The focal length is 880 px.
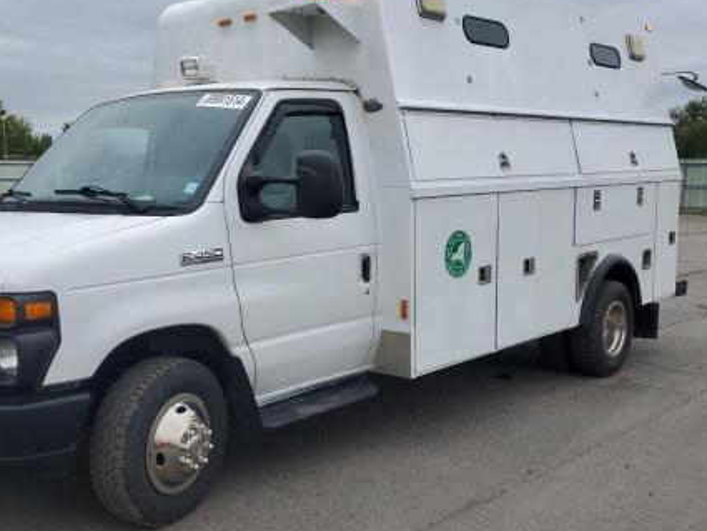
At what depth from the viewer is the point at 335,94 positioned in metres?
5.29

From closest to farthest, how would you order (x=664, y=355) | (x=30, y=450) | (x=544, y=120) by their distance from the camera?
(x=30, y=450) < (x=544, y=120) < (x=664, y=355)

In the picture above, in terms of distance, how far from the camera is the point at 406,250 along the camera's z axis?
5362 millimetres

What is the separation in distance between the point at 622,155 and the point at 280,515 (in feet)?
15.6

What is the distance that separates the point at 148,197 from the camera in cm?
451

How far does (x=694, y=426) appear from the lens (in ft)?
20.5

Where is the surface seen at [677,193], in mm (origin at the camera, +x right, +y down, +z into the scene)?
(3102, -686, 8683)

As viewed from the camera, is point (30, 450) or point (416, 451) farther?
point (416, 451)

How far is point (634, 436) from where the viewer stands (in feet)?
19.7

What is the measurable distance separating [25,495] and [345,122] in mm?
2822

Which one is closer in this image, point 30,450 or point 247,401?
point 30,450

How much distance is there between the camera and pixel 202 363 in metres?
4.60

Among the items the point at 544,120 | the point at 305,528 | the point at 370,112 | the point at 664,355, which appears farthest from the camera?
the point at 664,355

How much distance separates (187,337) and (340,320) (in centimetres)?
110

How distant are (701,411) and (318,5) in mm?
4055

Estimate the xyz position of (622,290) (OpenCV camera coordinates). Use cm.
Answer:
(232, 22, 777)

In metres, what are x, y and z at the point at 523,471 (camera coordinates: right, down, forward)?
(1.00, 1.22, 5.28)

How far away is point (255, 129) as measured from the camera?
4.75 meters

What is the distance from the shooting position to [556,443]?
19.2 feet

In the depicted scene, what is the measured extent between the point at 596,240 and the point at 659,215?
1357mm

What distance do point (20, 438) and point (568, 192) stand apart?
4626 mm

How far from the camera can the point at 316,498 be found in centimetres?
481

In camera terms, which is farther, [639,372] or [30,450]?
[639,372]
